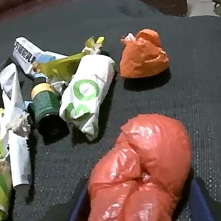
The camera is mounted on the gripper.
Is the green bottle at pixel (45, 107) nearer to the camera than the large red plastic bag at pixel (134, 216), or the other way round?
the large red plastic bag
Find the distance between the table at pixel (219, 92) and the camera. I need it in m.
0.182 metres
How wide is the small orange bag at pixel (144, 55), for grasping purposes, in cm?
3.6 centimetres
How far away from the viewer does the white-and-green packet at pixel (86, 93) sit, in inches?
6.6 inches
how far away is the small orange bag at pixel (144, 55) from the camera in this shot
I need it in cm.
18.3 centimetres
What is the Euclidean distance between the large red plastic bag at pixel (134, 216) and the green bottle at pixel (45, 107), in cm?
11.9 centimetres
